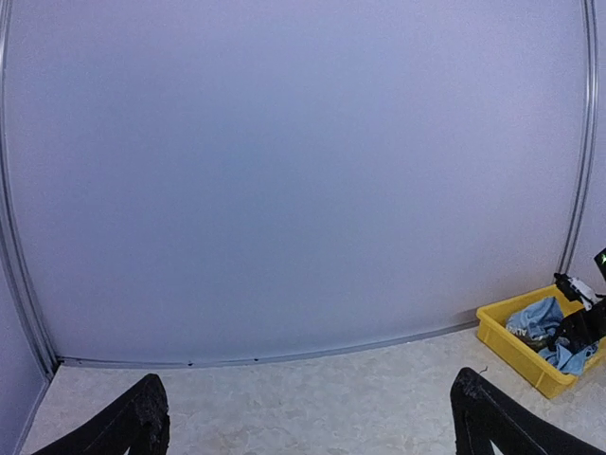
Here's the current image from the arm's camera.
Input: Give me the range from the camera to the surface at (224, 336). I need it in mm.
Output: 540
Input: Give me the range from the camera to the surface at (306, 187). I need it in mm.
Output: 493
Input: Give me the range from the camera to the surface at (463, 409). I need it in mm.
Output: 84
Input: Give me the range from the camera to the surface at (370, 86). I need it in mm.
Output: 466
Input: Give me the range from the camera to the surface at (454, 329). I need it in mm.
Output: 636
